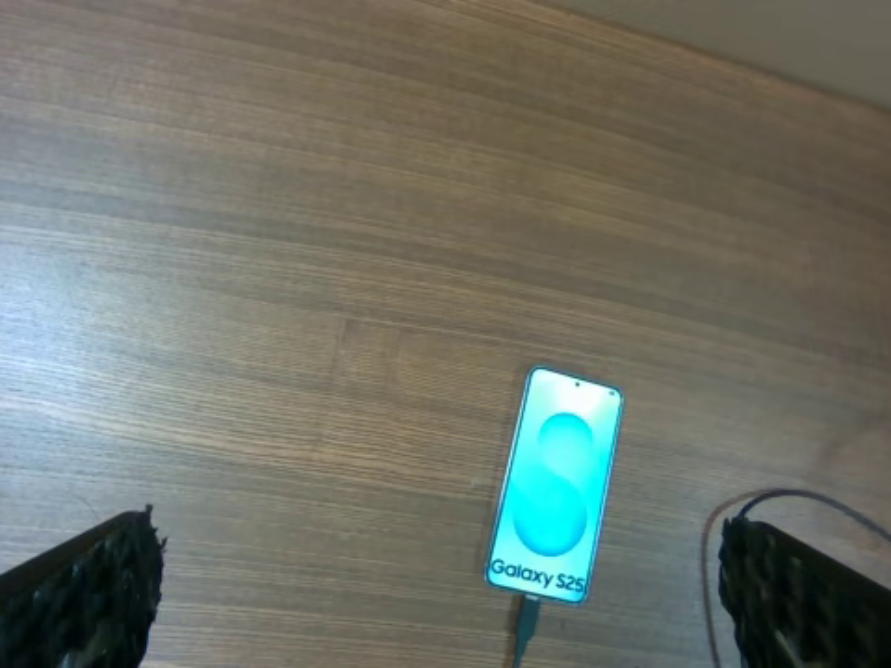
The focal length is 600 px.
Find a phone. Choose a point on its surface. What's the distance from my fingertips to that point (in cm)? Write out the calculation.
Where the fingertips would meet: at (446, 548), depth ≈ 9.5 cm
Phone: at (568, 418), depth ≈ 41.2 cm
Ahead = object depth - fingertip depth = 41.2 - 9.5 = 31.7 cm
Right of the fingertips ≈ 8.1 cm
Down from the fingertips ≈ 2.3 cm
Total distance = √(ahead² + right² + down²) = √(31.7² + 8.1² + 2.3²) = 32.8 cm
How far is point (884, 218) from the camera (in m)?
0.512
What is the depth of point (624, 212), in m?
0.461
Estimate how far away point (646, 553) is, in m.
0.414
